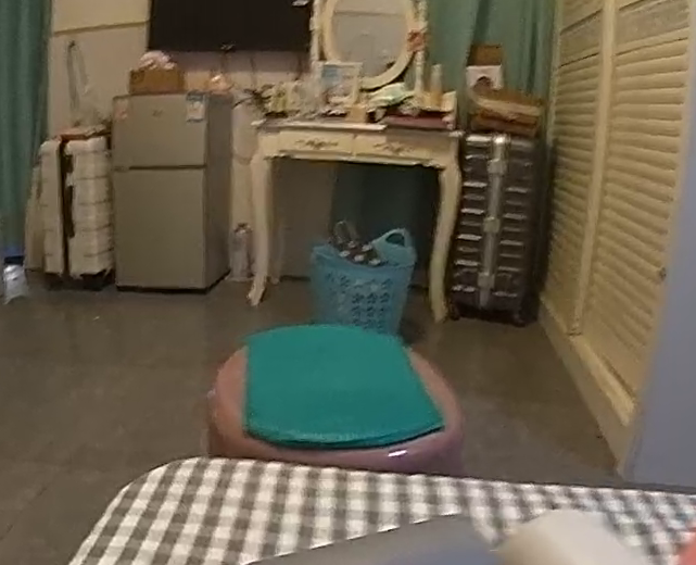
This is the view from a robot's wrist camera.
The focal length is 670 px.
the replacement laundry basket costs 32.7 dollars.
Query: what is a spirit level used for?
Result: it's used to check whether a surface is perfectly horizontal or vertical.
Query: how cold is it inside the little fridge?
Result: i can't tell the temperature inside the fridge from a photo.
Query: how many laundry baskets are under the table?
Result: just one
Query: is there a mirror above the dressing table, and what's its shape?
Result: yes, an oval one
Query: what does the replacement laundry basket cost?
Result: it costs 32.7 dollars.
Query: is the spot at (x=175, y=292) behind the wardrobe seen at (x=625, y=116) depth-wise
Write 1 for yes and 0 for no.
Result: 1
